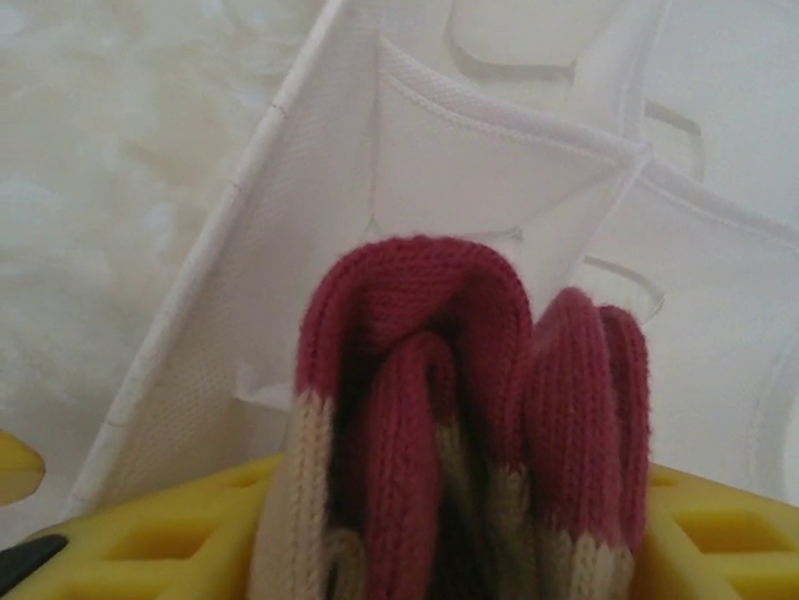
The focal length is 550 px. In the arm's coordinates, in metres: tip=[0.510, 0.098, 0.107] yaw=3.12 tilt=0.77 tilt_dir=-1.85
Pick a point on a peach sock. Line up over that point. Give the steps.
Peach sock: at (429, 338)
Going straight down, the gripper lands at: (446, 479)
Gap right in the image ≈ -0.008 m
Gap up in the image ≈ 0.021 m
Image right, in the arm's axes = (cos(yaw), sin(yaw)) = (cos(3.12), sin(3.12)) = (-1.000, 0.022)
Image up, in the arm's axes = (-sin(yaw), cos(yaw)) = (-0.022, -1.000)
Move = gap right × image right + gap up × image up = -0.008 × (-1.000, 0.022) + 0.021 × (-0.022, -1.000) = (0.008, -0.021) m
New position = tip + move = (0.510, 0.098) + (0.008, -0.021) = (0.518, 0.077) m
Length of the move = √(0.008² + (-0.021)²) = 0.022 m
Lined up to begin with (within 0.02 m)? 0.022 ≥ 0.02, so no
